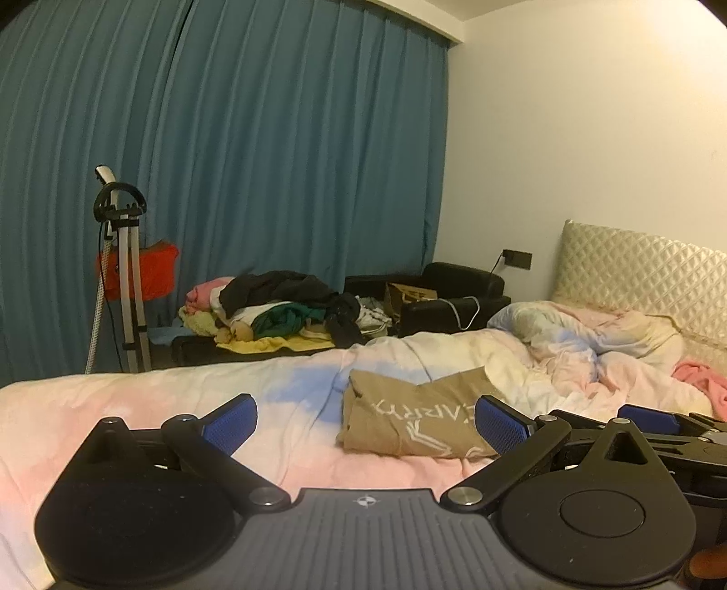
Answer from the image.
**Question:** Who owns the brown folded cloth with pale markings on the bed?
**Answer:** I can't tell from the photo who owns that cloth.

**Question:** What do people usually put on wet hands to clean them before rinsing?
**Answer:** Soap

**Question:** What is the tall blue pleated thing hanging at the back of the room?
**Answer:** A curtain

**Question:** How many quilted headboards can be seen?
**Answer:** Just one

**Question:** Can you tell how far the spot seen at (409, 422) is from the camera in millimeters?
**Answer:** ~505 mm

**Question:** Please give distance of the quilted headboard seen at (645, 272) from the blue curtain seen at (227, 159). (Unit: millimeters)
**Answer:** ~1900 mm

